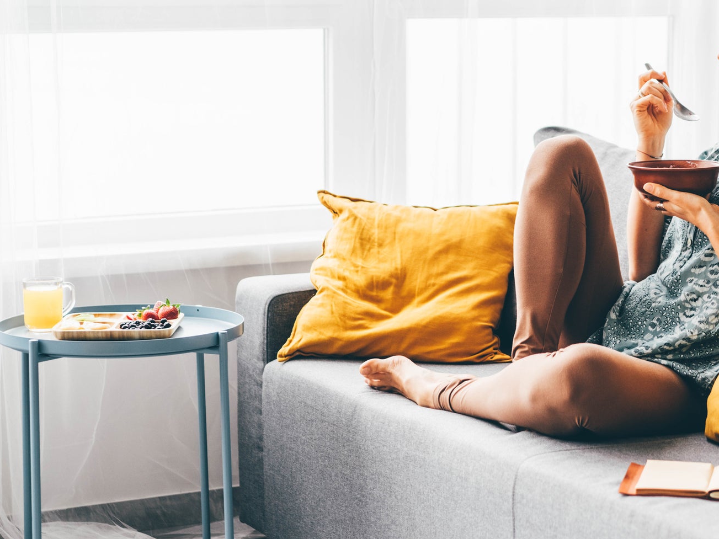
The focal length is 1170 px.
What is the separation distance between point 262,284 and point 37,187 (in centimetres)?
56

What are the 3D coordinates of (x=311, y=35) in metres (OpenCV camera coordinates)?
(-0.12, -0.59, 2.95)

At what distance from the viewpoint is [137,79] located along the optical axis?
2.76m

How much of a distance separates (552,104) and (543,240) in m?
1.04

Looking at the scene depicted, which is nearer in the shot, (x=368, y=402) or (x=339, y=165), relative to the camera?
(x=368, y=402)

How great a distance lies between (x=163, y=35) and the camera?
9.13ft

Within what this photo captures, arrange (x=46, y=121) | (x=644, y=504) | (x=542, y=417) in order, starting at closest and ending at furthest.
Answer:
(x=644, y=504) < (x=542, y=417) < (x=46, y=121)

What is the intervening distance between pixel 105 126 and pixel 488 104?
960 millimetres

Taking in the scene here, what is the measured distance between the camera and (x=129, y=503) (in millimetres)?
2785

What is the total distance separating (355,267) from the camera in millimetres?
2472

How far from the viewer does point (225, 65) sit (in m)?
2.84

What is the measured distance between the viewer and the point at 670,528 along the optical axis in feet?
4.79

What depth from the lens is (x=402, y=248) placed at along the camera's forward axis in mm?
2482

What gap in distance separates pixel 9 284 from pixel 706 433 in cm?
153

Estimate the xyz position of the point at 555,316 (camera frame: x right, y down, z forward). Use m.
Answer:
(0.36, 0.09, 2.15)

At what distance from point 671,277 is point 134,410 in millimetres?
1329

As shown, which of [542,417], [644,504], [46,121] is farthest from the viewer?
[46,121]

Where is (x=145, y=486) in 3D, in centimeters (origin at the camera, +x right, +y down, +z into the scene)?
(-51, 51, 281)

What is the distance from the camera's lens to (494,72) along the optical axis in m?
3.01

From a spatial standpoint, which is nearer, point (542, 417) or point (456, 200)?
point (542, 417)

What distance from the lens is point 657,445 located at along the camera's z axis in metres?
1.80

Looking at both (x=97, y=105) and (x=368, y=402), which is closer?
(x=368, y=402)

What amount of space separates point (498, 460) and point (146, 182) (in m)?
1.34
